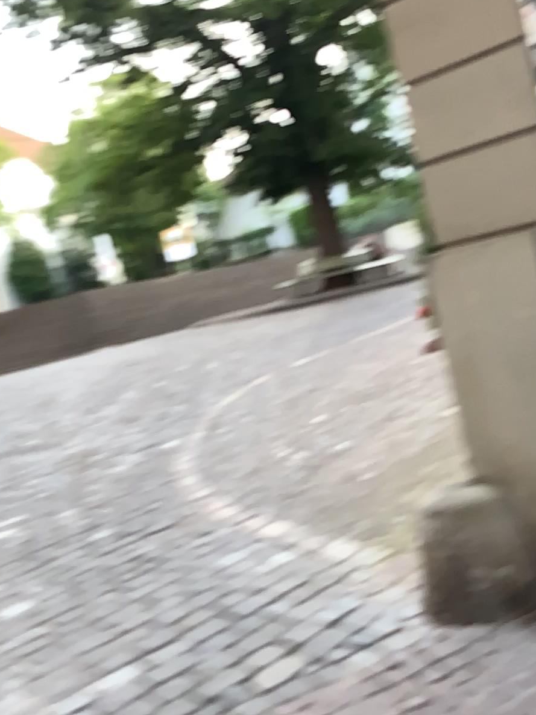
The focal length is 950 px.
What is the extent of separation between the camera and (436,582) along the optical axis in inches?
140

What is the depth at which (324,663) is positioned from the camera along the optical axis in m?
3.44

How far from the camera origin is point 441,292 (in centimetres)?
367

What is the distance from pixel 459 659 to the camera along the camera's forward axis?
324 cm

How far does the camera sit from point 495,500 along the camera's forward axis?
3.64 meters

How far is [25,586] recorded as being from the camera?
500 cm

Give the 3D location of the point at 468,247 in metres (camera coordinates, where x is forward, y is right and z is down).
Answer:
(3.55, 0.76, -0.42)

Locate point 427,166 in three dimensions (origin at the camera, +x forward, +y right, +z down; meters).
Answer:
(3.62, 0.62, -0.74)

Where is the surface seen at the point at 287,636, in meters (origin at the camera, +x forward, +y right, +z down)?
(3.74, 0.08, 1.08)

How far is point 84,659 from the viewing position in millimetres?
3907

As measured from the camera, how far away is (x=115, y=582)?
15.7 ft

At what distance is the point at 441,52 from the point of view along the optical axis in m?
3.46
